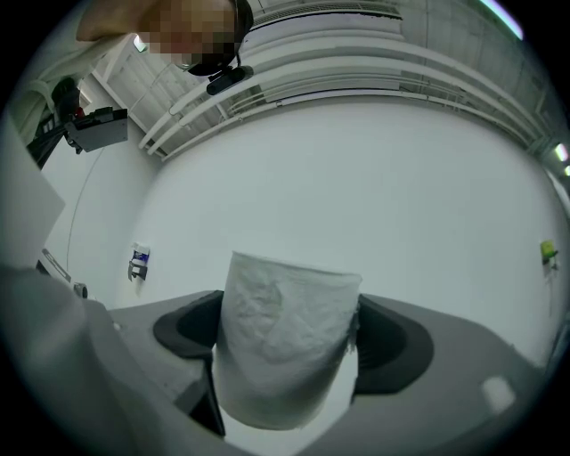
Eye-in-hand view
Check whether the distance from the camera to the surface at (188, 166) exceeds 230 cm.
No.

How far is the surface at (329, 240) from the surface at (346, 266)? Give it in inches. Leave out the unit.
4

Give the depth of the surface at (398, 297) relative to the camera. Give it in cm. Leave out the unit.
28

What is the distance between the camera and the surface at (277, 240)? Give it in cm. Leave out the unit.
47

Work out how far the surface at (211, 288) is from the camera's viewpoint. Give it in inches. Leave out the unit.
18

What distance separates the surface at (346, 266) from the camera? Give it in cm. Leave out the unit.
37

